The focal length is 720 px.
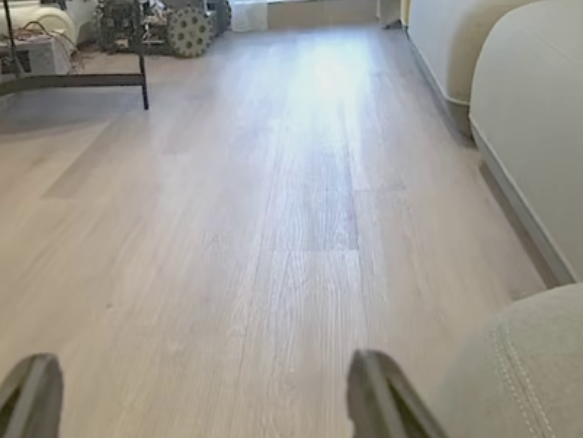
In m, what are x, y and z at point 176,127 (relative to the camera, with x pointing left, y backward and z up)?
(0.342, -2.127, 0.268)

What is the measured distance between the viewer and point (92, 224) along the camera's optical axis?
148.1 centimetres

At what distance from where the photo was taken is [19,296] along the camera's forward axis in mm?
1209

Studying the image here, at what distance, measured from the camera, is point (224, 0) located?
3452 mm

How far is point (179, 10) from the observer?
3.12 meters

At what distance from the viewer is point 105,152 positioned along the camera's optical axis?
194.4cm

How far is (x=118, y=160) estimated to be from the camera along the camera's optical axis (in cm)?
186.7

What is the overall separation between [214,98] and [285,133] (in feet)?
1.60

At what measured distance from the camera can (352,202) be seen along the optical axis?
152.6 cm

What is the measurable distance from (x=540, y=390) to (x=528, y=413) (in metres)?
0.02

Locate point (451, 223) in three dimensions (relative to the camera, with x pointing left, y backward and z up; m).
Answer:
(-0.293, -1.406, -0.011)

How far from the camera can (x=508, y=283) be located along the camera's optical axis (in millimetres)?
1191

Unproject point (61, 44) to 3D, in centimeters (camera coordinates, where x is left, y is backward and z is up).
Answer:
(90.3, -278.7, 68.5)

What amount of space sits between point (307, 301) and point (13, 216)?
29.96 inches

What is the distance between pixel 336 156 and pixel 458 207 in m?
0.41

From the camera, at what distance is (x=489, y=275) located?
1.21 meters

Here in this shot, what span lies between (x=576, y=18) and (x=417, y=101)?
0.88 meters
